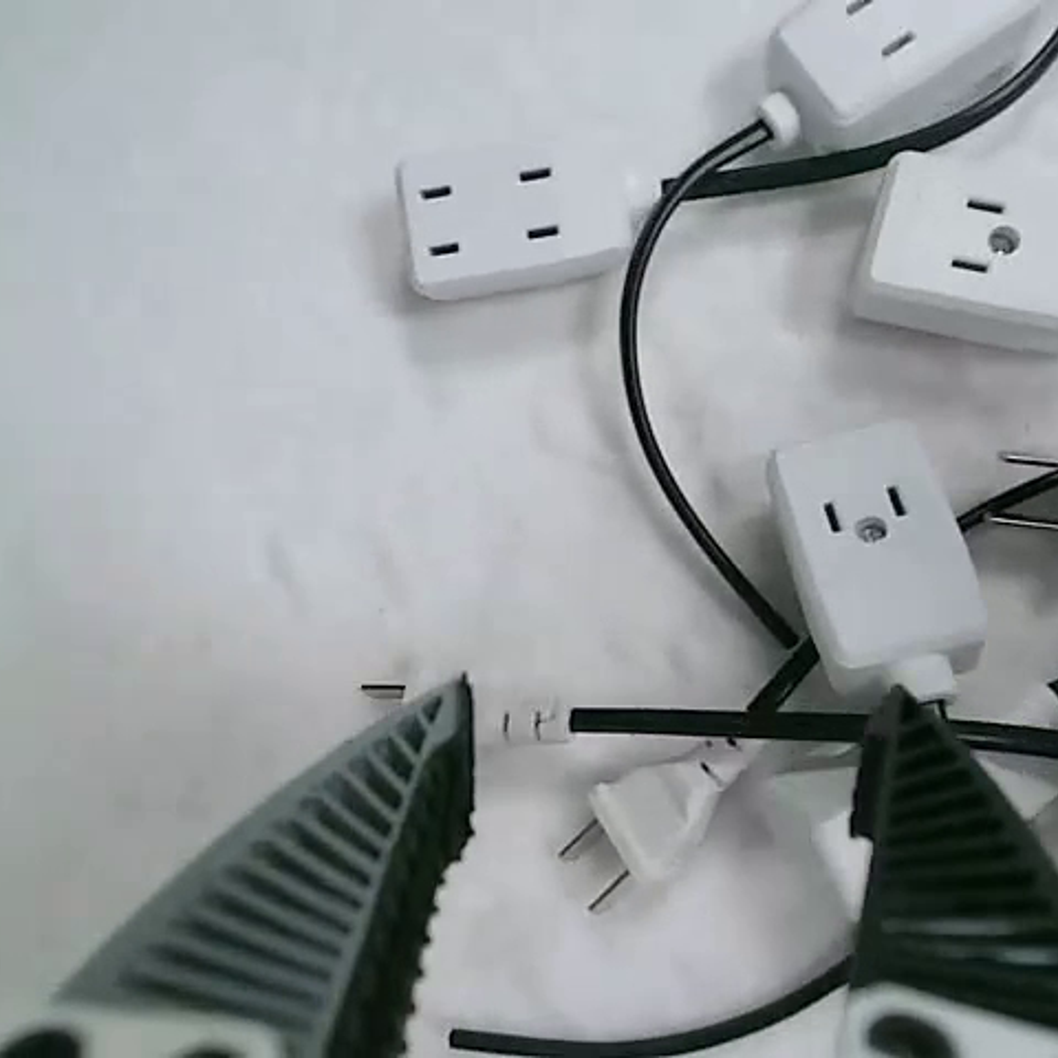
If the flat two-socket strip were moved slightly leftward in the frame, would it get farther from the grounded outlet block at (873, 545) in the image?
yes
Were this image turned on its side clockwise, would the flat two-socket strip be shown above or below the grounded outlet block at (873, 545)?
above
